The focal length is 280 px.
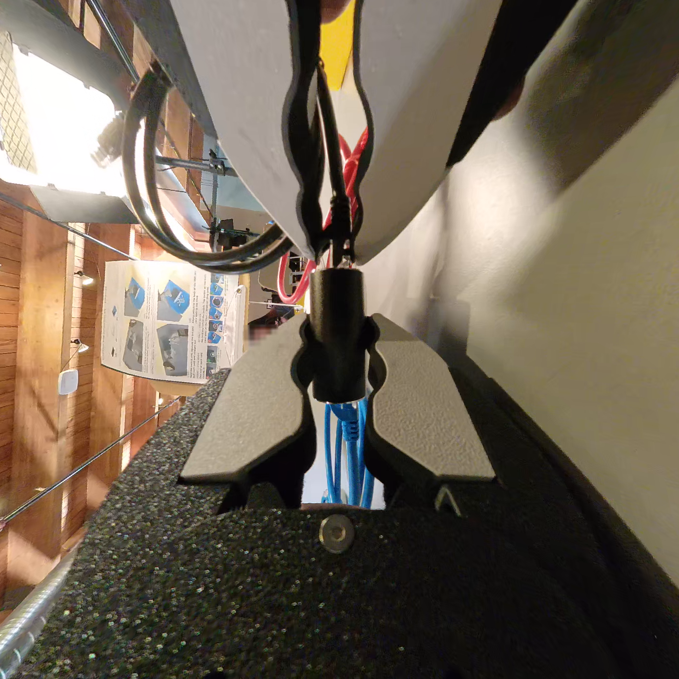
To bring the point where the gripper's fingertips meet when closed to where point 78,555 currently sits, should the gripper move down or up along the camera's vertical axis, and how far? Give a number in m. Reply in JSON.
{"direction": "down", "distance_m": 0.048}

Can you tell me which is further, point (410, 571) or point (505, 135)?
point (505, 135)

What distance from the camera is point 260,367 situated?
0.093m

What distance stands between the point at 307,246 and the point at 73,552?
4.358 meters

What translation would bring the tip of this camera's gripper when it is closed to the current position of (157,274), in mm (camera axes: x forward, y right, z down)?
(532, -431, -143)

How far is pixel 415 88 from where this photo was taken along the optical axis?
6.5 centimetres

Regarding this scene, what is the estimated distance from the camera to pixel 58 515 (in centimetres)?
301.9

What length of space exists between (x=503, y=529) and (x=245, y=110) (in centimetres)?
11.2

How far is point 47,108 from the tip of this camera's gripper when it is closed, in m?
0.772

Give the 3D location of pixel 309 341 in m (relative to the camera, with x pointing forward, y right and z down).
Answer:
(0.115, -0.012, 0.001)

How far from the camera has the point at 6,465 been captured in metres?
2.818

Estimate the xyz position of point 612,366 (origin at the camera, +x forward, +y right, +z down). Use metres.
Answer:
(0.062, 0.059, 0.006)

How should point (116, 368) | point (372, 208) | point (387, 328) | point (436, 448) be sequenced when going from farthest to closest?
point (116, 368) → point (387, 328) → point (372, 208) → point (436, 448)

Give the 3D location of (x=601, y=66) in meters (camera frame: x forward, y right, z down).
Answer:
(0.068, 0.063, -0.065)

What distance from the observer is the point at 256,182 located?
91mm

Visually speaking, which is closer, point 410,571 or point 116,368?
point 410,571

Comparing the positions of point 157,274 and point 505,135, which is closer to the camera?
point 505,135

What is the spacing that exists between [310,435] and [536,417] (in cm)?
6.3

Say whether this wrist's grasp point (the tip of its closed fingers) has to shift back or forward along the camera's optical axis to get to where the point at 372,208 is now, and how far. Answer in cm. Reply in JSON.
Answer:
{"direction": "back", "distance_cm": 5.1}

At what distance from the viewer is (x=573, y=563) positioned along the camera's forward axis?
0.049 m

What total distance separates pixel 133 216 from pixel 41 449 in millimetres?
3659

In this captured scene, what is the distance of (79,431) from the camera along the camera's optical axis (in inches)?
151.15

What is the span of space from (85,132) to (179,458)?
865mm

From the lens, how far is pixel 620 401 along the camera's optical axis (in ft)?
0.198

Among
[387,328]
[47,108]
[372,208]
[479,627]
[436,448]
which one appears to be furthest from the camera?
[47,108]

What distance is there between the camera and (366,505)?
0.154m

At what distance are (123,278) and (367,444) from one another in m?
0.872
